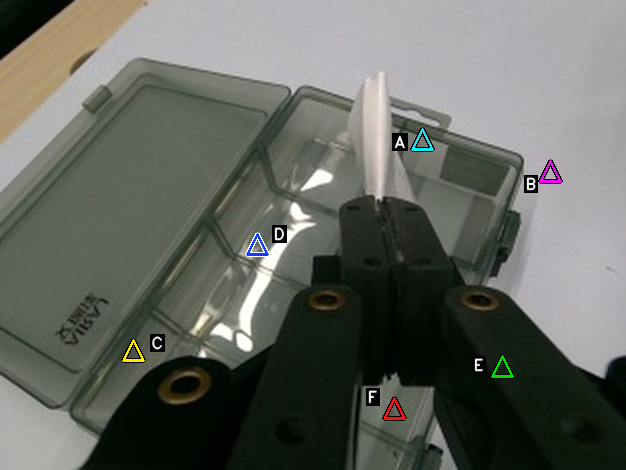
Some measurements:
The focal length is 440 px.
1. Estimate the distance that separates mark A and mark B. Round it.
9 cm
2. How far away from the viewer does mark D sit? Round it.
25 cm
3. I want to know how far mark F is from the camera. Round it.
20 cm
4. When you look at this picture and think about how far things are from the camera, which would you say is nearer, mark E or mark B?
mark E
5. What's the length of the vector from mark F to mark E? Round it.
16 cm
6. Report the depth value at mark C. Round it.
20 cm
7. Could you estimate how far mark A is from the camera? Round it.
24 cm
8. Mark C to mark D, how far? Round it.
8 cm
